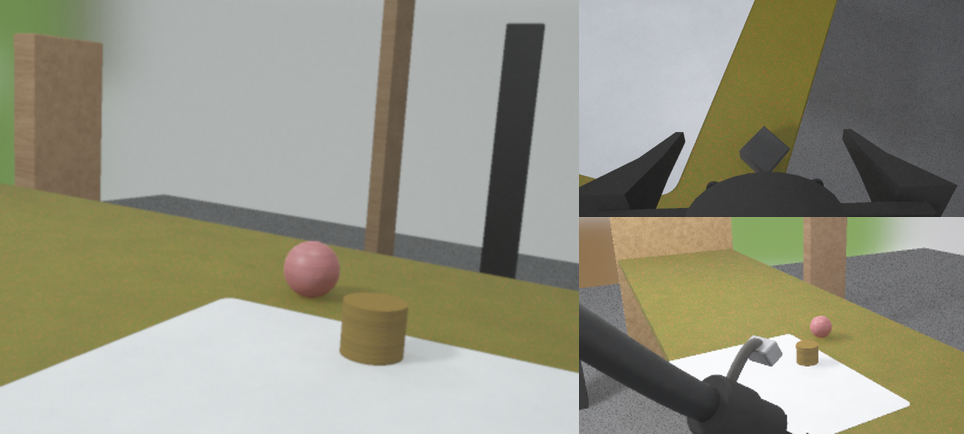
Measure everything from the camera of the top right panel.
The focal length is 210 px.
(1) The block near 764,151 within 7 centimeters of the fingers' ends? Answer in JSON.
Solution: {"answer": true}
